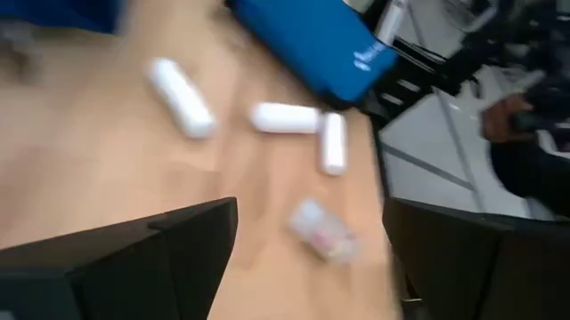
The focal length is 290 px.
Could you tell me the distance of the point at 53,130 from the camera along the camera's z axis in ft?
0.700

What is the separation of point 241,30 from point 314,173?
0.223m

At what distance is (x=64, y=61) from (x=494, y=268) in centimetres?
31.7

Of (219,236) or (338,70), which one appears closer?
(219,236)

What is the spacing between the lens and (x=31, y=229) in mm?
179

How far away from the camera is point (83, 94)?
23.8 cm

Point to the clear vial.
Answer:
[321, 233]

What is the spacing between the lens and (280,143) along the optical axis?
319mm

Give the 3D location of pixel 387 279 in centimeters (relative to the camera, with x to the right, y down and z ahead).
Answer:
(10.3, 12.0, 29.3)

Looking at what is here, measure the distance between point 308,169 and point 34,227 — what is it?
233mm

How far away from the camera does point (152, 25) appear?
31.5 centimetres

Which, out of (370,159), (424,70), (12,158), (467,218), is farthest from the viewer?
(424,70)

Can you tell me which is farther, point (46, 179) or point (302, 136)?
point (302, 136)

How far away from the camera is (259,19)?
35.5 cm

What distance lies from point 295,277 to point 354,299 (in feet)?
0.208

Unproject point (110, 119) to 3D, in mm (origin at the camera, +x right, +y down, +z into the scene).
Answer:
(-147, -36, 239)

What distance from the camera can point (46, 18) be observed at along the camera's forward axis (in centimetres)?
20.9

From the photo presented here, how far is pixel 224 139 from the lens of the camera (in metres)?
0.285
